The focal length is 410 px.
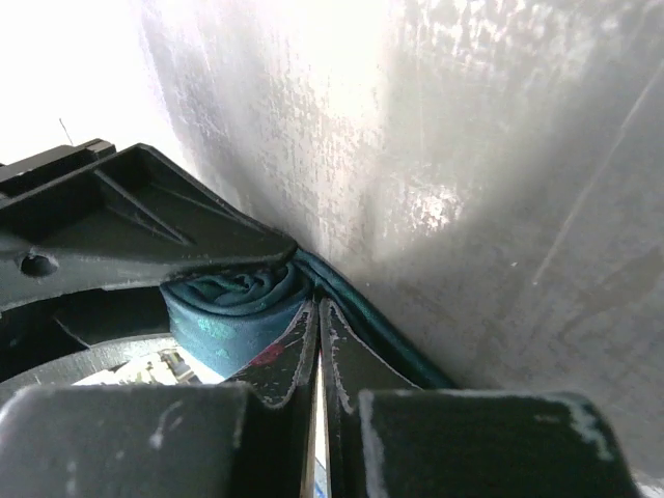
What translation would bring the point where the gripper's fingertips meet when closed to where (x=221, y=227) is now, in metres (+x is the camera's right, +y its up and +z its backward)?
(-0.038, 0.030, -0.006)

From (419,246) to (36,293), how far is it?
0.12m

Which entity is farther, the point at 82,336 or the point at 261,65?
the point at 82,336

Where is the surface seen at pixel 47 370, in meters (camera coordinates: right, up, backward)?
(-0.107, -0.044, -0.151)

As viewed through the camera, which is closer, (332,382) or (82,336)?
(332,382)

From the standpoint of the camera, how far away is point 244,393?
0.114ft

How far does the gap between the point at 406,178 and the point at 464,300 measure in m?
0.03

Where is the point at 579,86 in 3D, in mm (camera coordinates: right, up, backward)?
(33, 22, -53)

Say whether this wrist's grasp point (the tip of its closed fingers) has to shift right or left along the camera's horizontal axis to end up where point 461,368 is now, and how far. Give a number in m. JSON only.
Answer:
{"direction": "right", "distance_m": 0.038}

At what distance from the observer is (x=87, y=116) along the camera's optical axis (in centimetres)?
42.0

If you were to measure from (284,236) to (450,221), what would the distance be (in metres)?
0.08

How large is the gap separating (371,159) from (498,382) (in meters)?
0.06

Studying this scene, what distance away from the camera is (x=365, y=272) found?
121 mm

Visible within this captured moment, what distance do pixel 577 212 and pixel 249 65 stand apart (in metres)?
0.10

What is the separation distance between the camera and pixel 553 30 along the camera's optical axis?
0.05 metres

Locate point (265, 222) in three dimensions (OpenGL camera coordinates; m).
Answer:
(-0.027, 0.012, -0.166)

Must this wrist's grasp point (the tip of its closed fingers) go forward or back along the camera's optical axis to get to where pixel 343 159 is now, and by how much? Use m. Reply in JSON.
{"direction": "back", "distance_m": 0.046}

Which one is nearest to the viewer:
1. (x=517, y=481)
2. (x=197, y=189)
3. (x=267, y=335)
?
(x=517, y=481)

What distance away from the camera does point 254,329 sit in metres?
0.14

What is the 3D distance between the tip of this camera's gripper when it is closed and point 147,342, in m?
0.07

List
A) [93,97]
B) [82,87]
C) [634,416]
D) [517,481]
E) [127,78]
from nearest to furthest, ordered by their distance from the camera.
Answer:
[517,481]
[634,416]
[127,78]
[93,97]
[82,87]

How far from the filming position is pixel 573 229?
0.06m

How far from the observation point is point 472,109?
67mm

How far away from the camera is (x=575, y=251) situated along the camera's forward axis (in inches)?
2.57

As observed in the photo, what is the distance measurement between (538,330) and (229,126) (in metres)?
0.12

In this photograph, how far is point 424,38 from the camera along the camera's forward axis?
68 mm

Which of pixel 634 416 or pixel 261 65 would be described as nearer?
pixel 634 416
